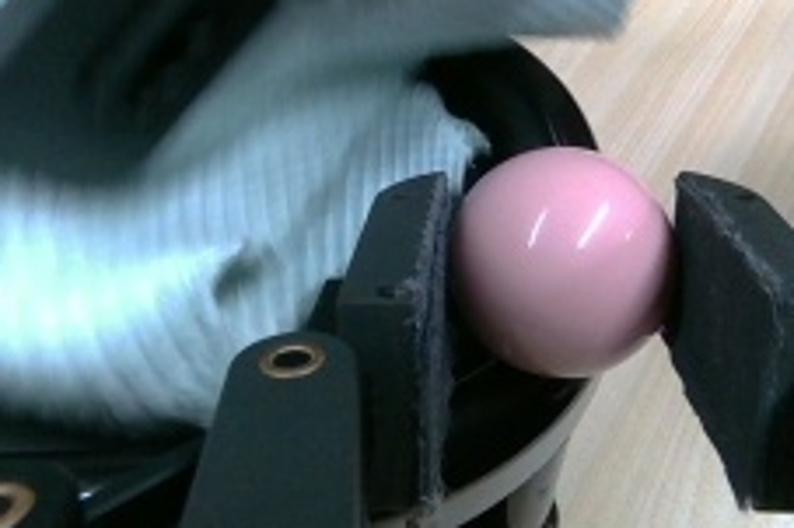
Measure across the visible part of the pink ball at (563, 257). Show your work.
True span ≈ 2.8 cm
Edges: (563, 148), (563, 375)
Span in pixels = 375 - 148 = 227 px
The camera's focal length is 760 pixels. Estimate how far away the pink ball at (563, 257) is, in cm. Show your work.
Distance = focal length · true span / span in pixels = 760 · 2.8 / 227 = 9.4 cm
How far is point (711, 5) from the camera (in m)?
0.361
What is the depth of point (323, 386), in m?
0.064
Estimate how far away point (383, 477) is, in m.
0.073
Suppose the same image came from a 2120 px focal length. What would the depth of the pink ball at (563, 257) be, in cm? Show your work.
Distance = focal length · true span / span in pixels = 2120 · 2.8 / 227 = 26.1 cm
